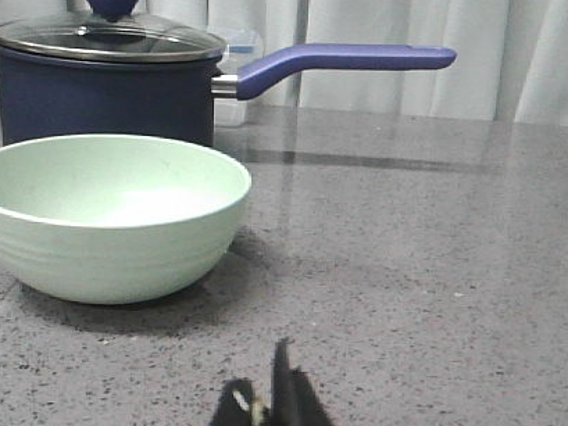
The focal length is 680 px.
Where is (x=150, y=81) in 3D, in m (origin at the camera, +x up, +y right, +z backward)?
(0.087, -0.089, -0.455)

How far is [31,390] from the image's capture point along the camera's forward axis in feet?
0.83

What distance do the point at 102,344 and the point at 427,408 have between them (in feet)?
0.45

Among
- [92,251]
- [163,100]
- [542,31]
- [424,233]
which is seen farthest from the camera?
[542,31]

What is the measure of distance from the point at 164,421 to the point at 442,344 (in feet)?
0.43

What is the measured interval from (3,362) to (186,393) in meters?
0.08

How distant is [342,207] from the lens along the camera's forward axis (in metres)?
0.46

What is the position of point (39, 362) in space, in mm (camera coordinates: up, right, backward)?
(-60, -99, -270)

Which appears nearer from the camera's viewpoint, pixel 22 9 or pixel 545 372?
pixel 545 372

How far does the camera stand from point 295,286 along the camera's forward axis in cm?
34.6

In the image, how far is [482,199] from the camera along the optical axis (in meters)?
0.49

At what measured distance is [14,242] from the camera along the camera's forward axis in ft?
0.91

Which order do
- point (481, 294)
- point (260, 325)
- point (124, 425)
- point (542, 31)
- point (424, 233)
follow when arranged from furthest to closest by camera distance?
point (542, 31)
point (424, 233)
point (481, 294)
point (260, 325)
point (124, 425)

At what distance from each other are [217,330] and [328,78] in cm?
48.7

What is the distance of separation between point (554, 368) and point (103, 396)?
0.19 m

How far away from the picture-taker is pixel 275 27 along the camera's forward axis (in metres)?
0.72

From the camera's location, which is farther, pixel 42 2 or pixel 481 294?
pixel 42 2

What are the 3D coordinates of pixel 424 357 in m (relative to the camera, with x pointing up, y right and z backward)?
(-0.062, 0.060, -0.292)

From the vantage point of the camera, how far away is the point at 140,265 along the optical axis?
0.920 ft

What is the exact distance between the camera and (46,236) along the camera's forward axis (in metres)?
0.27

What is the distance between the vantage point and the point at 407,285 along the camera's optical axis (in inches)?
14.00

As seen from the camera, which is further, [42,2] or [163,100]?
[42,2]

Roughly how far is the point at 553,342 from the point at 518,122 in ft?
1.54
